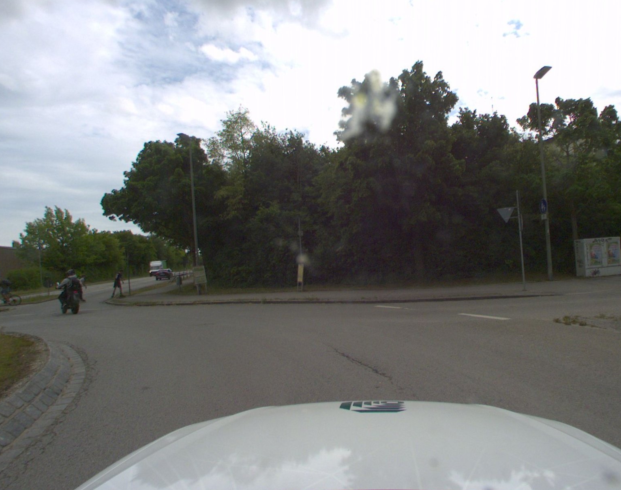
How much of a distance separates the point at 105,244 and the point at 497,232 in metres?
75.2

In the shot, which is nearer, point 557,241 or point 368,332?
point 368,332

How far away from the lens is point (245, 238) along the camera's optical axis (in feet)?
84.6

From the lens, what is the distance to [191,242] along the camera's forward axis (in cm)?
2524

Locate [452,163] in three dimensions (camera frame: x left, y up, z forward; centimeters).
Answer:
(-547, 307, 1443)

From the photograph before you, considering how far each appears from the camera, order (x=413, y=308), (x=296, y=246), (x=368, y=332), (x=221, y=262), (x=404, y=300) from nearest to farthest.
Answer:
(x=368, y=332)
(x=413, y=308)
(x=404, y=300)
(x=296, y=246)
(x=221, y=262)

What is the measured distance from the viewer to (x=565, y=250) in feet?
54.2

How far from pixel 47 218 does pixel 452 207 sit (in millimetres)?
61301

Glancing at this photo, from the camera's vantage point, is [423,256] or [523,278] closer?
[523,278]

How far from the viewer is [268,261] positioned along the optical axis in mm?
21349

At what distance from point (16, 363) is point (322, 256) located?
13993 millimetres

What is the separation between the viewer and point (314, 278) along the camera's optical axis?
775 inches

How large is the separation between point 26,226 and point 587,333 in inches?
2806

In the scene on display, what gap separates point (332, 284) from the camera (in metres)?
18.9

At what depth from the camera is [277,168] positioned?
75.7 feet

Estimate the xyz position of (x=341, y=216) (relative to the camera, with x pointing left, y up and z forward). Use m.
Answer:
(-1.71, 1.45, 20.17)

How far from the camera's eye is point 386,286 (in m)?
16.0

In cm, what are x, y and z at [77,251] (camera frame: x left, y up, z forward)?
(3317, -98, 6282)

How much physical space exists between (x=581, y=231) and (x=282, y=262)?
15.2 m

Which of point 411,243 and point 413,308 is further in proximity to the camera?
point 411,243

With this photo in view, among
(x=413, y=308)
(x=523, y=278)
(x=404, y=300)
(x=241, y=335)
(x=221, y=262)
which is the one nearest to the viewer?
(x=241, y=335)

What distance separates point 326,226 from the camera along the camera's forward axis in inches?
847

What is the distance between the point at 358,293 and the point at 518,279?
22.1 feet
